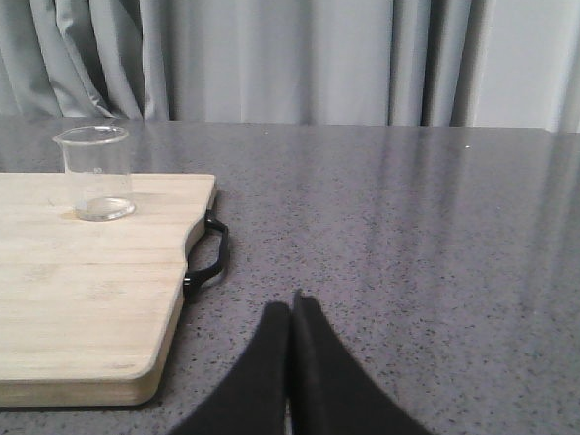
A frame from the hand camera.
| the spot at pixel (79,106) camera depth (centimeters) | 75.8 |
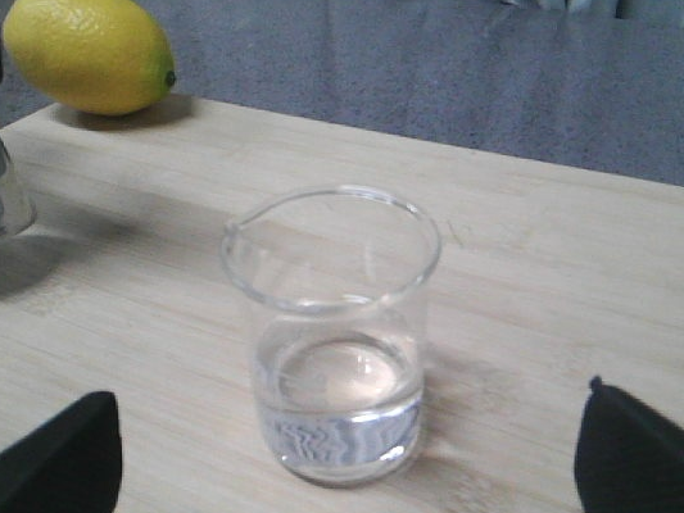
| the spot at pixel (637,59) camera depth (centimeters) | 45.1 |
